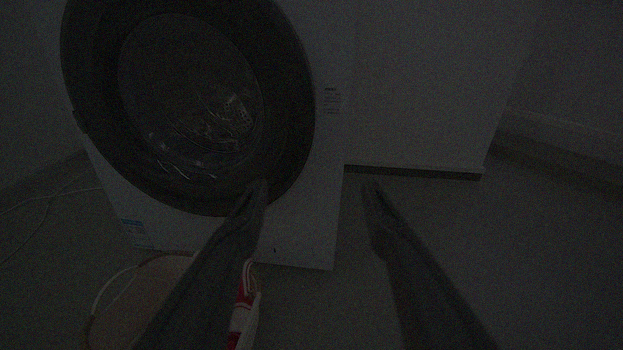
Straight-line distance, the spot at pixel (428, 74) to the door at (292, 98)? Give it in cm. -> ~74.7 centimeters.
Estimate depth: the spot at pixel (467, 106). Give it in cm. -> ~94.9 centimeters.
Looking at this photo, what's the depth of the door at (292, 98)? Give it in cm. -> ~39.3 centimeters.
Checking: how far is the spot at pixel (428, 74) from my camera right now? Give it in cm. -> ~90.4 centimeters.
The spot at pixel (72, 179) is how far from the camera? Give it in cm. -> ~112.0 centimeters.
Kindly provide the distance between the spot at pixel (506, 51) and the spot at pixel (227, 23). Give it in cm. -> ~97.5 centimeters.
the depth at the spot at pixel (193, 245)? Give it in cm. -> ~67.8 centimeters.
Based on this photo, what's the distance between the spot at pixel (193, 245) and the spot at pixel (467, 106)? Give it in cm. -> ~110.0 centimeters.
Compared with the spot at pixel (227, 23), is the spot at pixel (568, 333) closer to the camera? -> No.
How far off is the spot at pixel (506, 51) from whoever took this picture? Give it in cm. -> ~83.2 centimeters.
